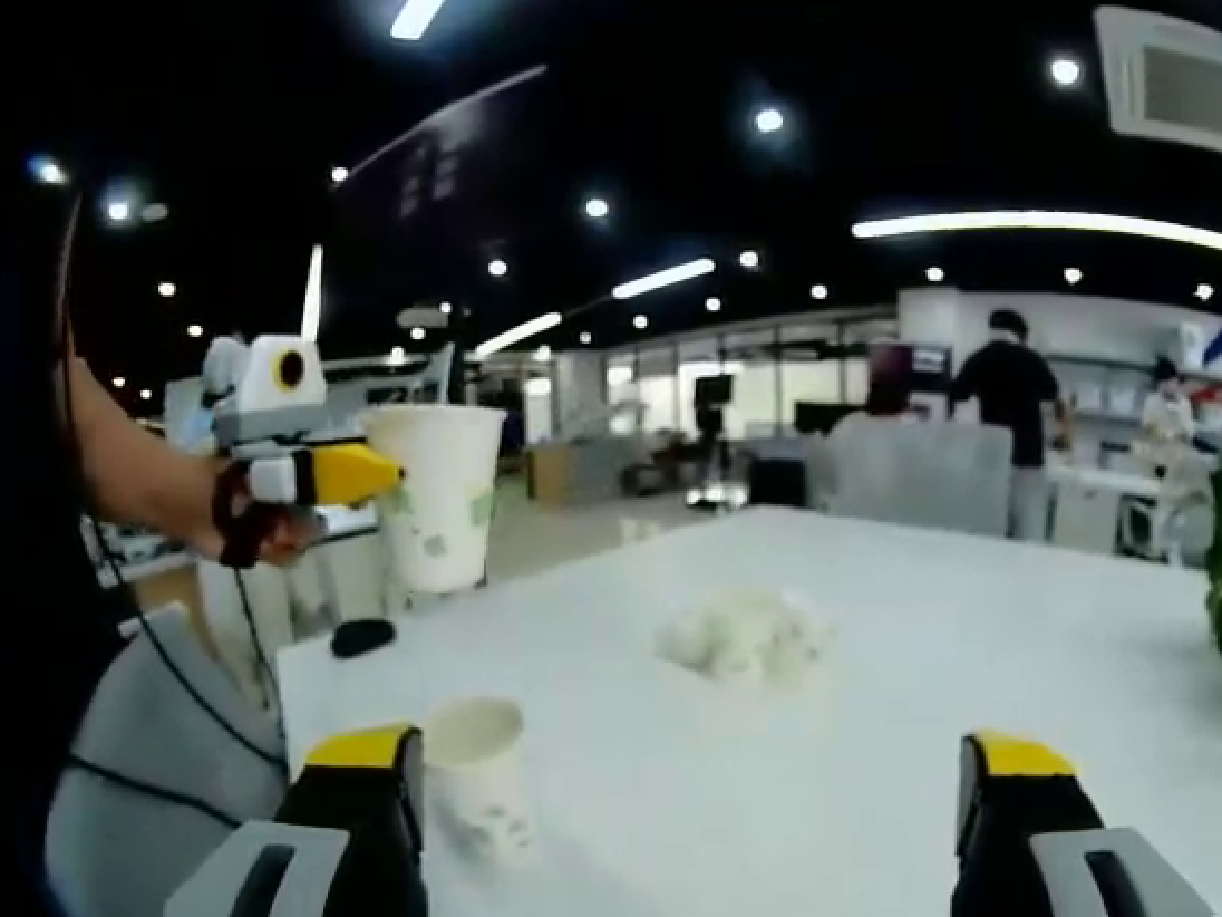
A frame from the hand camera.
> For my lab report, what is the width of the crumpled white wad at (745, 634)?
around 9.7 cm
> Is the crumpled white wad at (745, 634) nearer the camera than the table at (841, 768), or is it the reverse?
the table
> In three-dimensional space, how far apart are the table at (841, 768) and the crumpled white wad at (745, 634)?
around 15.4 cm
